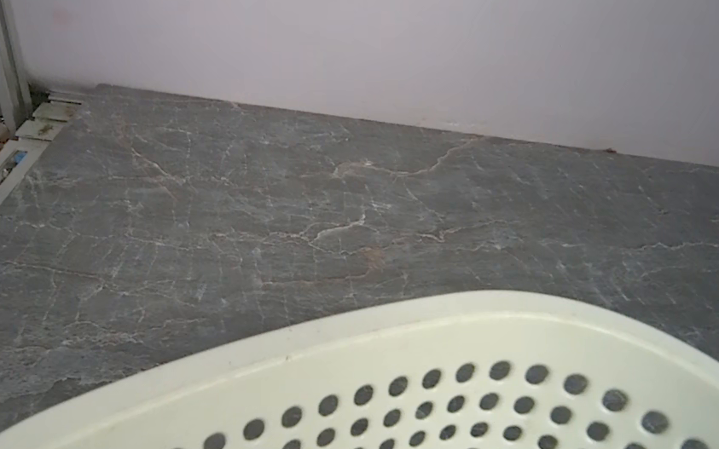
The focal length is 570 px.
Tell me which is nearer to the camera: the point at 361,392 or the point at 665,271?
the point at 361,392

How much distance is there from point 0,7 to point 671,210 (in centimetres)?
49.3

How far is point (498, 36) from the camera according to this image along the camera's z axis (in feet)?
1.432

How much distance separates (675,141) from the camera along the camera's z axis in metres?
0.475

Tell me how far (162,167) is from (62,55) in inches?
6.04

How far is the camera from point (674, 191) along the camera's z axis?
0.442 m

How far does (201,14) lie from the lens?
0.424m

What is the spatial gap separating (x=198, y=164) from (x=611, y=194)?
280mm

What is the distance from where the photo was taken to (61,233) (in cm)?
30.2

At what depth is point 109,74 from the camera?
0.444m

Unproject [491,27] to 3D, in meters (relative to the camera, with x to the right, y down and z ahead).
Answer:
(0.087, -0.126, 0.434)

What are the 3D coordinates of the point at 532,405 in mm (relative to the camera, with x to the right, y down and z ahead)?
(56, 58, 197)

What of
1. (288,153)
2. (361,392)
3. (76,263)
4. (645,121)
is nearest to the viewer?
(361,392)

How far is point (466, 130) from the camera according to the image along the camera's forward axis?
1.543 feet

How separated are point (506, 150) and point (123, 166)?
272 mm

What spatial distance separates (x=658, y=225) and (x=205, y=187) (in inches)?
11.48

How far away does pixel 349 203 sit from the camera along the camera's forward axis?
367 mm

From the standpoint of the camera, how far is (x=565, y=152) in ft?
1.502

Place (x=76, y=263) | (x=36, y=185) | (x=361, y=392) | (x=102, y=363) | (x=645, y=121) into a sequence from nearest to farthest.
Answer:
(x=361, y=392)
(x=102, y=363)
(x=76, y=263)
(x=36, y=185)
(x=645, y=121)

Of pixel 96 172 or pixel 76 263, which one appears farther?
pixel 96 172

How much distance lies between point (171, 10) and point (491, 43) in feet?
0.758

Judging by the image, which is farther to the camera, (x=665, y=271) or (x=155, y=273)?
(x=665, y=271)

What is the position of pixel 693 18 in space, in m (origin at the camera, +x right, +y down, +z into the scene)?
(0.217, -0.125, 0.435)
